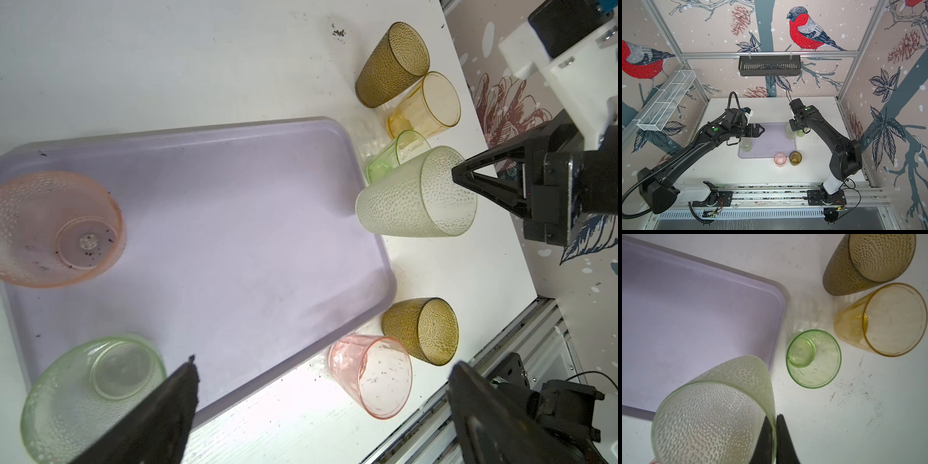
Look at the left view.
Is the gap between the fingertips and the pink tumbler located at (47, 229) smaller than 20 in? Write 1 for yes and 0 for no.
1
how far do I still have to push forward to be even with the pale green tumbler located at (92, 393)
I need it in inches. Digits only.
3.2
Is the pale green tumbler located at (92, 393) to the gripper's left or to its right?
left
